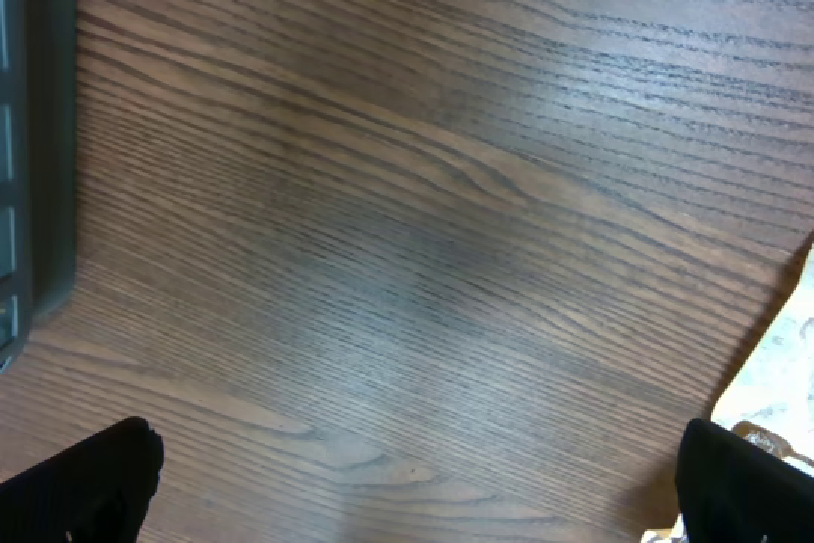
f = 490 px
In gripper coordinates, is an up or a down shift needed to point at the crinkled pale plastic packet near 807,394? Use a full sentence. In gripper coordinates, the vertical direction toward the crinkled pale plastic packet near 807,394 is down.
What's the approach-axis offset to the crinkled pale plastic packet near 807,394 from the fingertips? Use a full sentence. The approach depth from the fingertips to the crinkled pale plastic packet near 807,394 is about 81 millimeters.
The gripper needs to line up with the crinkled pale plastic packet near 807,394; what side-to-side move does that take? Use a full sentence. The off-center distance of the crinkled pale plastic packet near 807,394 from the gripper centerline is 158 millimeters to the right.
